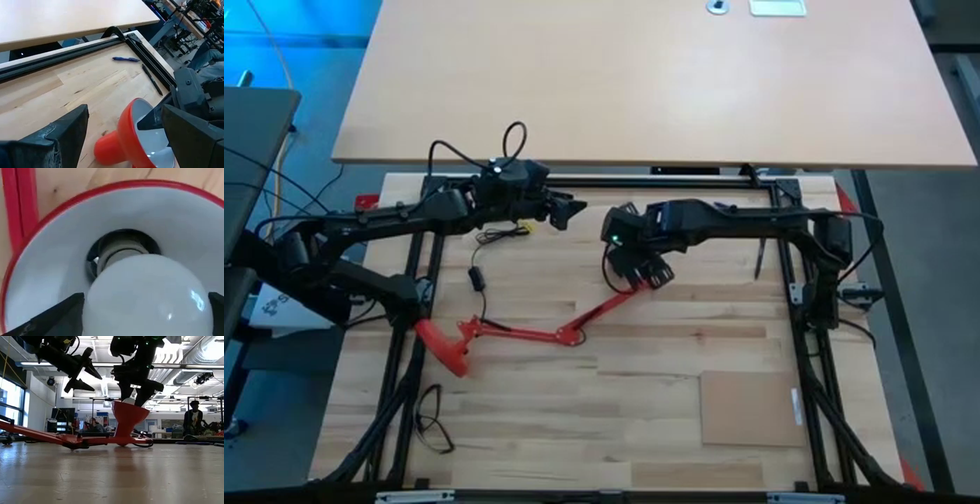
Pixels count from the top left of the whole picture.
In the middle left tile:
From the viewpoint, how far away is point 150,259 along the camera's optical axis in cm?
9.3

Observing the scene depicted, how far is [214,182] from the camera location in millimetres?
249

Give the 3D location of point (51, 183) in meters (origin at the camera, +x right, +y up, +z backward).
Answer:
(-0.052, 0.058, -0.193)

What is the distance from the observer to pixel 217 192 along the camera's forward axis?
0.835 ft

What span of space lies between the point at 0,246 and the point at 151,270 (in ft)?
0.495

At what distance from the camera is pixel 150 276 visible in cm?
9.0

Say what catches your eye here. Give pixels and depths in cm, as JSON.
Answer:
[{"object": "small white pear-shaped lightbulb", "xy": [144, 313], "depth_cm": 8.6}]

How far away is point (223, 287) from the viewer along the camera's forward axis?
131 mm

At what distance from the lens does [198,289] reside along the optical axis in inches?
3.51

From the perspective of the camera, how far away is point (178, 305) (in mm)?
86

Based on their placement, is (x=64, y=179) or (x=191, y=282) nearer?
(x=191, y=282)

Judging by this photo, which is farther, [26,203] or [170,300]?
[26,203]

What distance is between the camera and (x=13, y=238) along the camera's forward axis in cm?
18.5

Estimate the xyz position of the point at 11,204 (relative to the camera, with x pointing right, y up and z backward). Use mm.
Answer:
(-80, 37, -179)

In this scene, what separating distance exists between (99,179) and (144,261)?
0.445 ft

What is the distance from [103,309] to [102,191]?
0.054 m

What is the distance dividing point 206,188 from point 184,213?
0.160 m

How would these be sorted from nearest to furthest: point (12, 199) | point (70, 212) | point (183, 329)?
point (183, 329) → point (70, 212) → point (12, 199)
